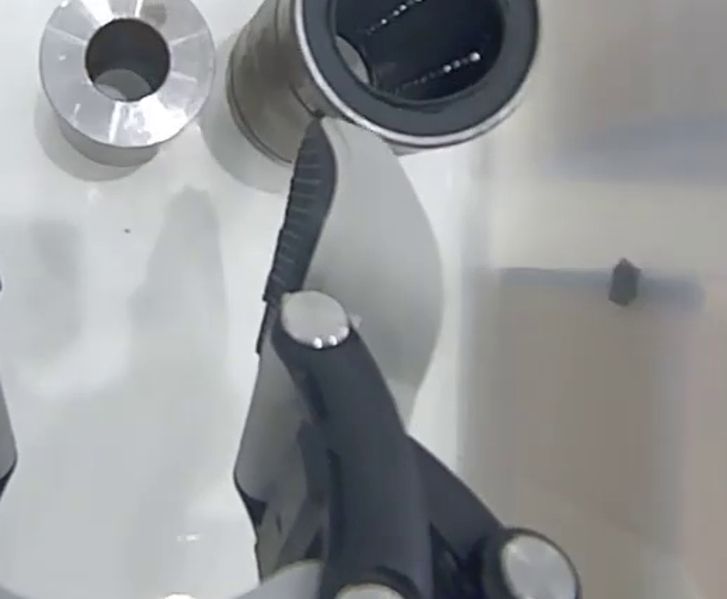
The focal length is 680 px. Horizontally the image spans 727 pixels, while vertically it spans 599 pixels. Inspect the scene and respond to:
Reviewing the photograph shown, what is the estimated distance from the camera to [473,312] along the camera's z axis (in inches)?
8.46

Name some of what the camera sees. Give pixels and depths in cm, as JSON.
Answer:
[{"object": "small steel sleeve", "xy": [131, 62], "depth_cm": 14.0}, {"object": "bigger metal cylinder", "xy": [389, 32], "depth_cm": 16.4}]

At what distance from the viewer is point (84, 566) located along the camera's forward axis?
187 mm

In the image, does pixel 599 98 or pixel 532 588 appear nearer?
pixel 532 588

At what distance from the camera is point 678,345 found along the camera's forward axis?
0.157 metres

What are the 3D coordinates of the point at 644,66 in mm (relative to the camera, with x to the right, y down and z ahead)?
(60, -51, 160)

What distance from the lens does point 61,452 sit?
0.594 ft

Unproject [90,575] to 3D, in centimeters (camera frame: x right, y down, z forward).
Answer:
(-7.6, 7.8, 18.8)

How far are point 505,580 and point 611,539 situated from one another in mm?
107

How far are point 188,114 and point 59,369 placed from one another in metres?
0.087

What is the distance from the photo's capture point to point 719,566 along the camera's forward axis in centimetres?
14.9

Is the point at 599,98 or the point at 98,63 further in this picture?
the point at 599,98

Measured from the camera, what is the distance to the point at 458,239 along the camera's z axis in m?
0.213

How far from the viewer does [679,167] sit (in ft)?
0.503

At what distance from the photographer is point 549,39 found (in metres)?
0.187

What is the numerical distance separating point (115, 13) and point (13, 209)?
0.235 feet

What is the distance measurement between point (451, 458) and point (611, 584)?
0.055 metres

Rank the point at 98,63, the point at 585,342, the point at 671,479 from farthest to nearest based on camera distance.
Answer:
the point at 585,342 → the point at 671,479 → the point at 98,63
